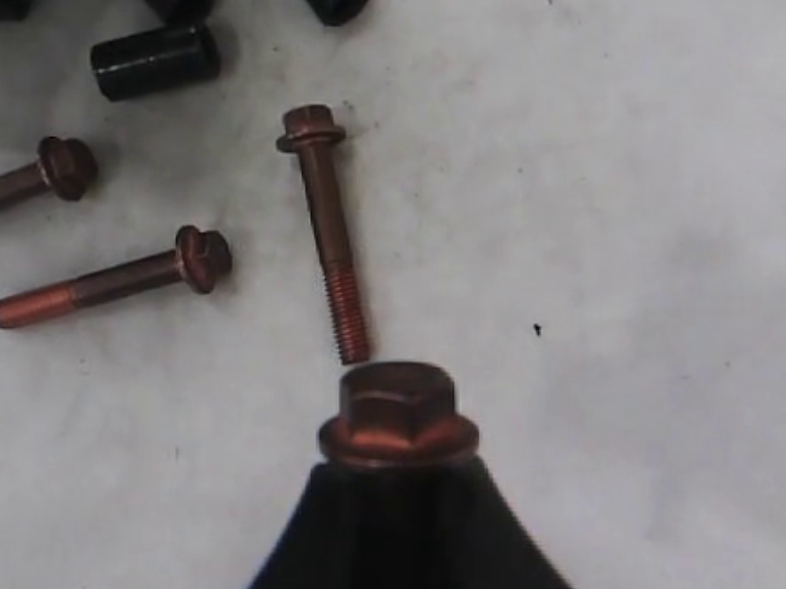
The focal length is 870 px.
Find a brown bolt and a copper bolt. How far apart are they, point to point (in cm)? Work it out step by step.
Brown bolt: at (66, 169), depth ≈ 25.0 cm
Copper bolt: at (309, 137), depth ≈ 24.3 cm
Difference across the image ≈ 7.1 cm
Depth difference = 25.0 - 24.3 = 0.7 cm
Distance = √(difference across the image² + depth difference²) = √(7.1² + 0.7²) = 7.1 cm
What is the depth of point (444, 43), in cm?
25.2
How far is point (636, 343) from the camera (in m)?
0.234
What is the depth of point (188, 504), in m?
0.246
